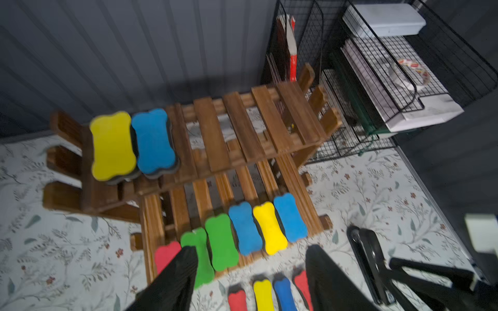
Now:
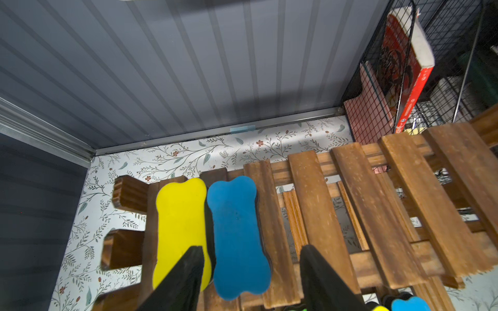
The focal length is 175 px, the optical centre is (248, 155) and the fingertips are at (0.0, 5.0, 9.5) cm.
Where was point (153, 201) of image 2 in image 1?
[87, 128]
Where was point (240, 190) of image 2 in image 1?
[155, 117]
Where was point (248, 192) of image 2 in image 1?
[161, 118]
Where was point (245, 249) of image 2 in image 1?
[159, 147]
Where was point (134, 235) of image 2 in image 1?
[73, 155]
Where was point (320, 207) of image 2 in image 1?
[212, 128]
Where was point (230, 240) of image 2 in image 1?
[149, 143]
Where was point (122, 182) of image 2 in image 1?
[57, 114]
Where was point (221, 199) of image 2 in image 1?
[142, 122]
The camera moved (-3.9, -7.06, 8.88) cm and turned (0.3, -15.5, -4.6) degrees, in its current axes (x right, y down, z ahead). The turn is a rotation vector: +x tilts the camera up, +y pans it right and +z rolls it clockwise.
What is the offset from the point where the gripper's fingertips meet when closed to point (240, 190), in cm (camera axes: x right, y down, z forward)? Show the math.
In image 1: (155, 117)
Lens distortion: small
With the camera's turn undone = (155, 117) rotated by (-0.3, 15.5, 4.6) degrees = (212, 117)
Shift in y = 117 - 190 = -73 px
Pixels from centre = 117 - 155 = -38 px
Depth = (focal length * move down - pixels from centre * move ahead) / shift = (175 * (-7.06) - (-38) * 8.88) / (-73) = (-1235.5 - (-337.44)) / (-73) = -898.06 / (-73) = 12.3 cm
Right of the camera = (x - centre x) * depth / focal length = (240 - 248) * 12.3 / 175 = -0.6 cm
Down from the camera = (y - centre y) * depth / focal length = (190 - 155) * 12.3 / 175 = 2.5 cm
Offset = (right, down, depth) - fingertips = (-0.6, 2.5, 12.3) - (0.0, 5.0, 9.5) = (-0.6, -2.5, 2.8) cm
Between the fingers? no
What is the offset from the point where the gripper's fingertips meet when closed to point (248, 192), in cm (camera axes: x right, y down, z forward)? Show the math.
In image 1: (161, 118)
Lens distortion: small
With the camera's turn undone = (161, 118) rotated by (-0.3, 15.5, 4.6) degrees = (217, 118)
Shift in y = 118 - 192 = -74 px
Pixels from centre = 118 - 155 = -37 px
Depth = (focal length * move down - pixels from centre * move ahead) / shift = (175 * (-7.06) - (-37) * 8.88) / (-74) = (-1235.5 - (-328.56)) / (-74) = -906.94 / (-74) = 12.3 cm
Right of the camera = (x - centre x) * depth / focal length = (248 - 248) * 12.3 / 175 = 0.0 cm
Down from the camera = (y - centre y) * depth / focal length = (192 - 155) * 12.3 / 175 = 2.6 cm
Offset = (right, down, depth) - fingertips = (0.0, 2.6, 12.3) - (0.0, 5.0, 9.5) = (0.0, -2.4, 2.8) cm
Between the fingers? no
